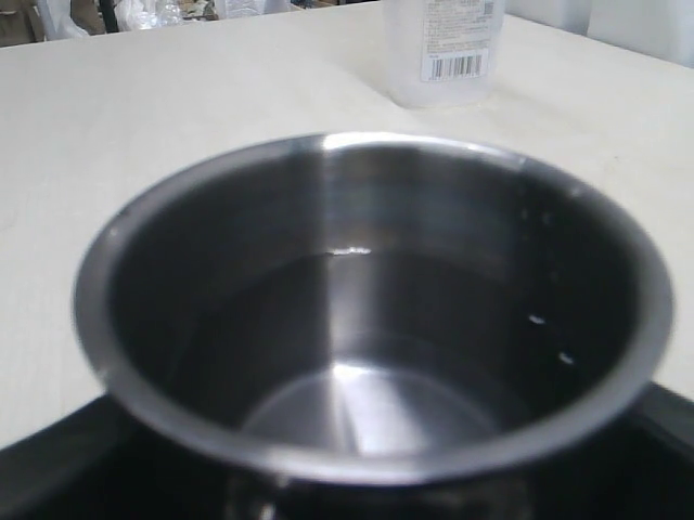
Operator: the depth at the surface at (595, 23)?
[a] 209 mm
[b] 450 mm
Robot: b
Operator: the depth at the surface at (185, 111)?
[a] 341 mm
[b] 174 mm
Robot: a
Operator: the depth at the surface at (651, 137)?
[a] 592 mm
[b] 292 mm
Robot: b
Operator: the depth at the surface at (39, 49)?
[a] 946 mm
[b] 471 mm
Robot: b
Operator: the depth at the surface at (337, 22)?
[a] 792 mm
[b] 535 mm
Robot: b
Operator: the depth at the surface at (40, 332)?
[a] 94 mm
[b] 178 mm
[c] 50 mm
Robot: b
